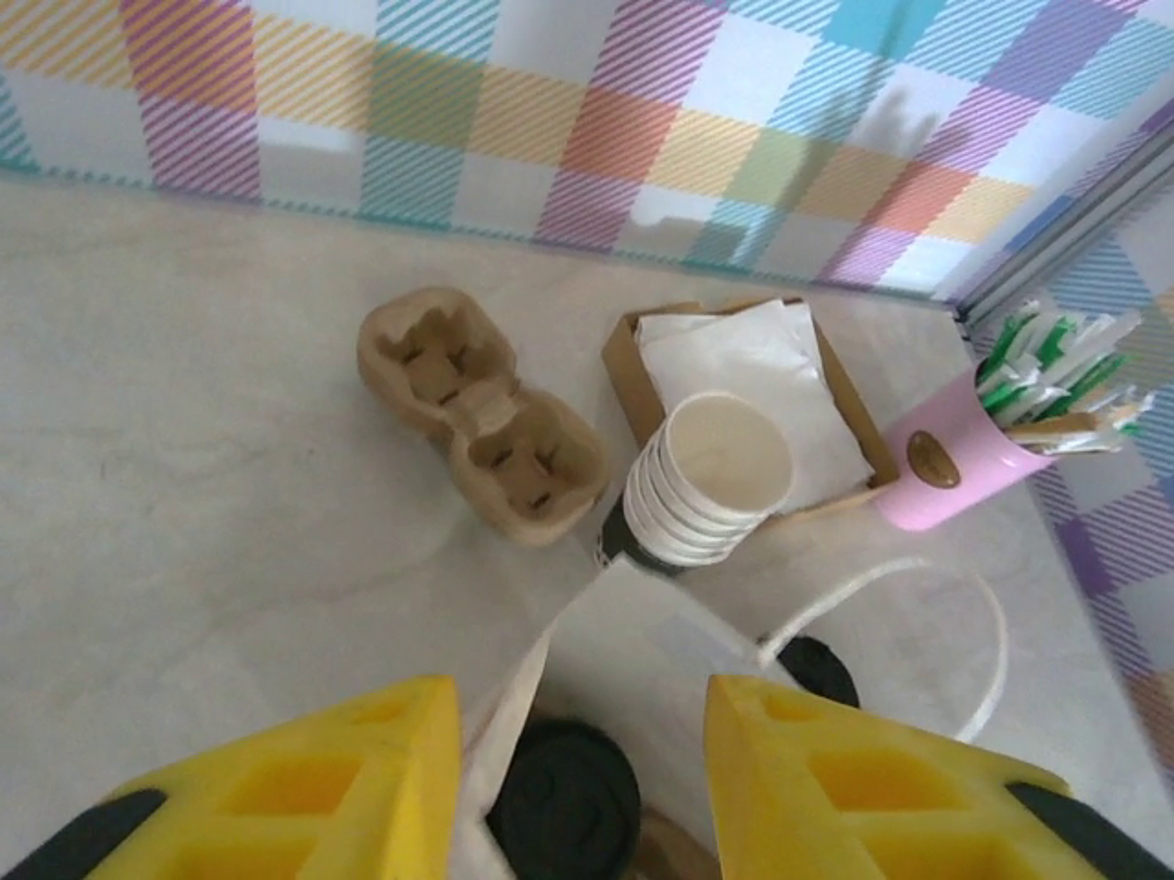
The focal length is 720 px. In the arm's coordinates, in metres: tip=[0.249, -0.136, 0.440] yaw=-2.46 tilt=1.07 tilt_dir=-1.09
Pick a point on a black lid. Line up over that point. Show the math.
Black lid: pixel (564, 816)
Spot straight below the gripper: (339, 866)
Offset right in the image ≈ 0.091 m
Offset up in the image ≈ 0.016 m
Image right, in the arm's axes = (cos(yaw), sin(yaw)) = (cos(-2.46), sin(-2.46)) = (-0.777, -0.630)
Image up, in the arm's axes = (-sin(yaw), cos(yaw)) = (0.630, -0.777)
Move = offset right × image right + offset up × image up = 0.091 × (-0.777, -0.630) + 0.016 × (0.630, -0.777) = (-0.061, -0.070) m
Target = tip + move = (0.249, -0.136) + (-0.061, -0.070) = (0.188, -0.206) m
Length of the move = √((-0.061)² + (-0.070)²) = 0.093 m
Lined up before the move (within 0.02 m)? 0.093 ≥ 0.02, so no
